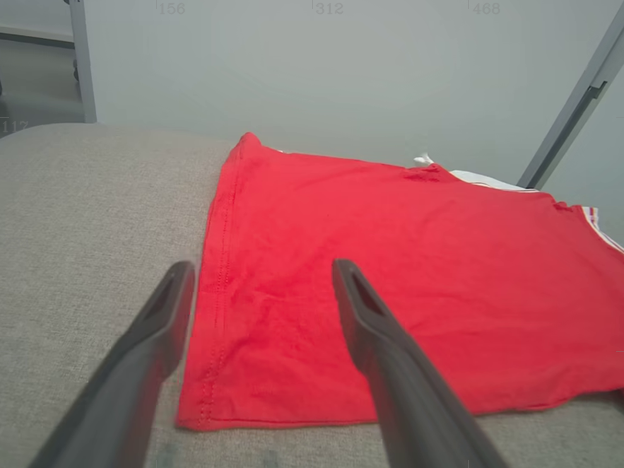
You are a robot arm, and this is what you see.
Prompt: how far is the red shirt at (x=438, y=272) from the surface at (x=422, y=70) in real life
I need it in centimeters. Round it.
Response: 55

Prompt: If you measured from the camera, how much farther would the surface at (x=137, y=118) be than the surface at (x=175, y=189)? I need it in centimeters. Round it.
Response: 39

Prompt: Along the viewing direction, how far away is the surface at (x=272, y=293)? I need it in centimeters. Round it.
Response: 23

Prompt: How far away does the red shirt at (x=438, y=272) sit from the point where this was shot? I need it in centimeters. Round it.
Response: 28

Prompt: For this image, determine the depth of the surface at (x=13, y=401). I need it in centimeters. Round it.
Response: 14

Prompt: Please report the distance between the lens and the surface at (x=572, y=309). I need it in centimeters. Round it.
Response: 28

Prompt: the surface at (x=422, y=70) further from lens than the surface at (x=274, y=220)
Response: Yes

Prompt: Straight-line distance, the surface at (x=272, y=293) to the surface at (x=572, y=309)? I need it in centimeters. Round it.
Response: 23

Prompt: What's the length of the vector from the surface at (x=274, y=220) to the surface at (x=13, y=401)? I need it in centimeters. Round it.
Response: 21

